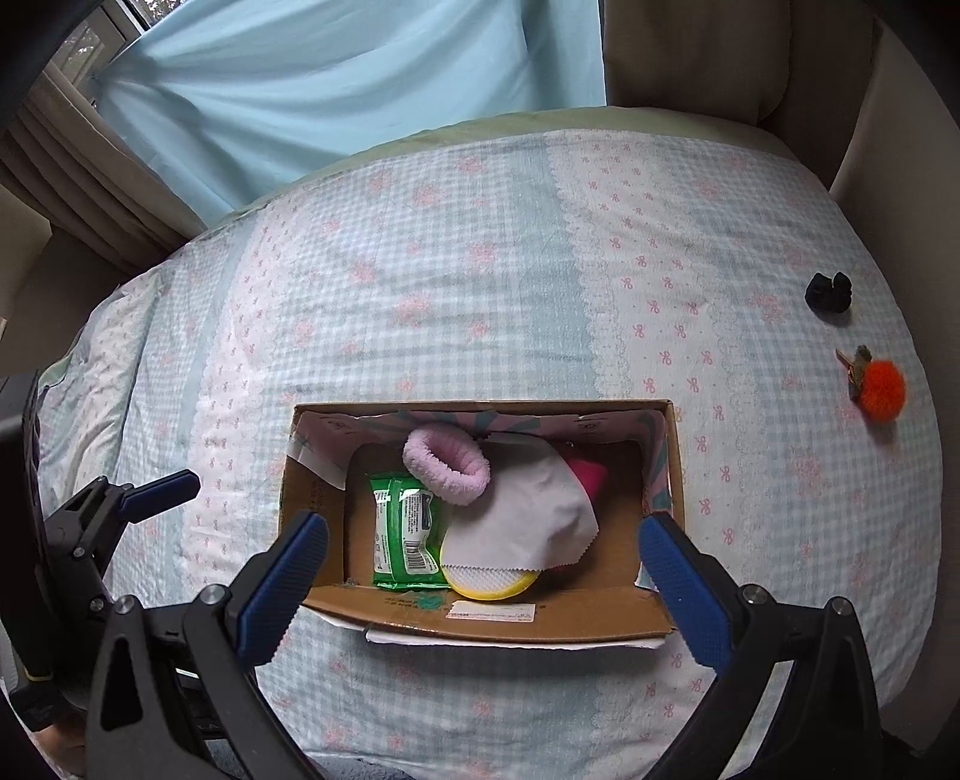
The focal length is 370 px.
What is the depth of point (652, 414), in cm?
25.0
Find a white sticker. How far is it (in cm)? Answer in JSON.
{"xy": [491, 612], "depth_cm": 24.8}
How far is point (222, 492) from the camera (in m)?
0.415
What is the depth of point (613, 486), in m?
0.311
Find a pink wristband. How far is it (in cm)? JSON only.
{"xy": [447, 464], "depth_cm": 29.9}
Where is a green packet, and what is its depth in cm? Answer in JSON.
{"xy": [405, 531], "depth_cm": 30.1}
